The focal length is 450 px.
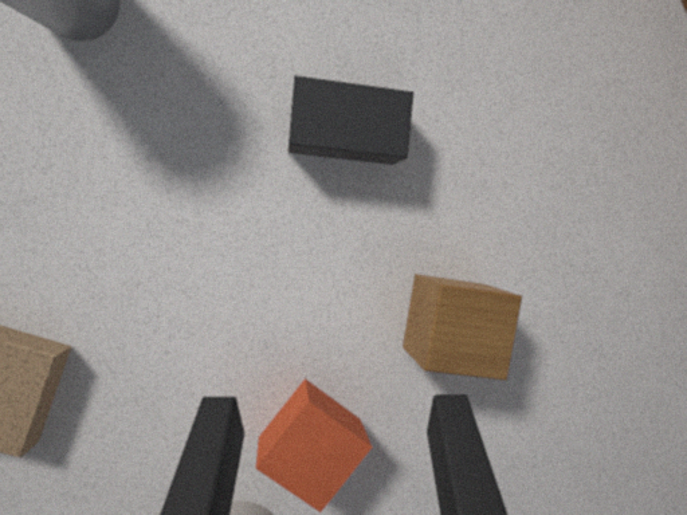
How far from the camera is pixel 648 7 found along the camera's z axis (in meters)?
0.320

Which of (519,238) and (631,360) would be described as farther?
(631,360)

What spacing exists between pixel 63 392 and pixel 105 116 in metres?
0.175

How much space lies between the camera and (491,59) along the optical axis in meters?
0.307

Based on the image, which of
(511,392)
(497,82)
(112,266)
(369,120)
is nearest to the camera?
(369,120)

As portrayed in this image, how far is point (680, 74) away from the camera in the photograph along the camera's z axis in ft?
1.074

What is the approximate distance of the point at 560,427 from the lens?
33.8cm

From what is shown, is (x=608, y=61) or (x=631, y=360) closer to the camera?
(x=608, y=61)

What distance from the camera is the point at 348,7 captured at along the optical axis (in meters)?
0.291

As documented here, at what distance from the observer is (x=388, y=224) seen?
307mm

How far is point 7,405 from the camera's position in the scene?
26.2 cm

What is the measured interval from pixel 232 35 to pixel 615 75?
264mm

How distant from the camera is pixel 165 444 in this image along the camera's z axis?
299mm

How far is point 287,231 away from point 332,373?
0.333 ft

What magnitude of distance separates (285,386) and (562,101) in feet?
0.903

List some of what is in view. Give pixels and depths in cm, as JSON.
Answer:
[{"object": "cube", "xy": [462, 327], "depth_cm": 26.5}, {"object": "block", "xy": [349, 121], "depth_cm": 26.2}]

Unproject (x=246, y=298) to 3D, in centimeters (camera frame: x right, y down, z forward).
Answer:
(-6.4, 2.7, 29.8)

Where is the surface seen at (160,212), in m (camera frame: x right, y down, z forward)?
(-0.115, -0.028, 0.286)
